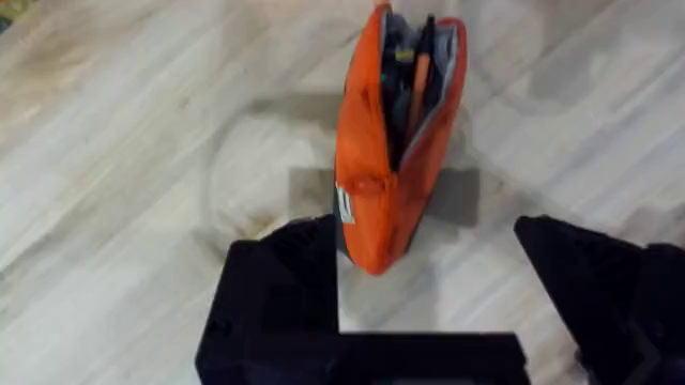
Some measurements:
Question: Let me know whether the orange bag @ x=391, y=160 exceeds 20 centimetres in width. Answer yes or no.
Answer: No

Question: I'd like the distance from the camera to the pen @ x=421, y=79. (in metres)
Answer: 0.336 metres

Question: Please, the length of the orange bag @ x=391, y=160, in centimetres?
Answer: 22.5 centimetres

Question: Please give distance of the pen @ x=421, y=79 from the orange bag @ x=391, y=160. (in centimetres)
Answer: 8.8 centimetres

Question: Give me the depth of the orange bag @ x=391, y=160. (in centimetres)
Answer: 29.8 centimetres

